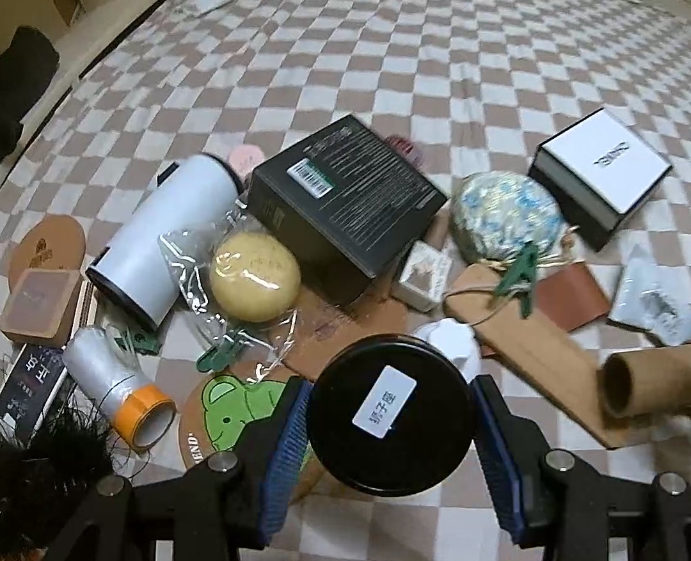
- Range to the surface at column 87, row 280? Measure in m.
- Close to 0.281 meters.
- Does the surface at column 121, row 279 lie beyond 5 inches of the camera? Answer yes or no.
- Yes.
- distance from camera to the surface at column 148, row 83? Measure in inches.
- Close to 15.9 inches.
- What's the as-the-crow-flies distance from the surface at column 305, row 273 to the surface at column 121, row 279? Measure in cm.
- It comes to 12.5 centimeters.
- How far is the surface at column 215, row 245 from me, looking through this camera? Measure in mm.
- Close to 255 millimeters.
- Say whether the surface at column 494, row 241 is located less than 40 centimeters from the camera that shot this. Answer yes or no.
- Yes.
